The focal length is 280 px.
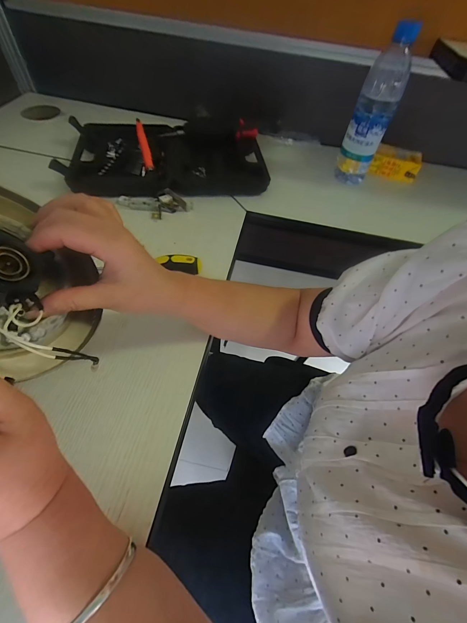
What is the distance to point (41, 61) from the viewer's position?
0.617 meters

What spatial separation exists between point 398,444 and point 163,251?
0.362 meters

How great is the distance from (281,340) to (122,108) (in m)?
0.692

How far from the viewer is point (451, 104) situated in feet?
1.858

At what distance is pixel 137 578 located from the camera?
187 mm

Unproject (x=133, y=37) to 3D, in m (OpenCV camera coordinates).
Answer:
(-0.196, -0.535, 0.556)

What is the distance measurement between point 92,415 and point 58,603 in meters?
0.141

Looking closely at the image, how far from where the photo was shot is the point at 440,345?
21.9cm

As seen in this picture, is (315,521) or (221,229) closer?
(315,521)

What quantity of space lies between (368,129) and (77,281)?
0.513m

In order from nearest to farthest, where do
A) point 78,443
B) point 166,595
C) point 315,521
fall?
point 166,595 < point 315,521 < point 78,443

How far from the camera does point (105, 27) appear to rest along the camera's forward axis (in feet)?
1.814

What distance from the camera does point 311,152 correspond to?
0.627 m

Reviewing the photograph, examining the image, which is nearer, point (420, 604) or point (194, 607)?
point (420, 604)

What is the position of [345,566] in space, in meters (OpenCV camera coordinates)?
(0.078, 0.176, 0.197)

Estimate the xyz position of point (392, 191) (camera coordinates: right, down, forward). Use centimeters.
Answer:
(31.8, -23.9, 56.8)

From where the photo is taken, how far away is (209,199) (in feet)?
1.648

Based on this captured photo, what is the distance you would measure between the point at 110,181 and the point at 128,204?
55 millimetres

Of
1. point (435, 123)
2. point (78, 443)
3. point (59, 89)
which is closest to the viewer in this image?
point (78, 443)

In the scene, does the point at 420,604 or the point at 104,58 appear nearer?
the point at 420,604

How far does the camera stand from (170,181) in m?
0.479

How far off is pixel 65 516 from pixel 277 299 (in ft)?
0.923

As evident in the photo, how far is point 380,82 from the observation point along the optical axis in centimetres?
45.3
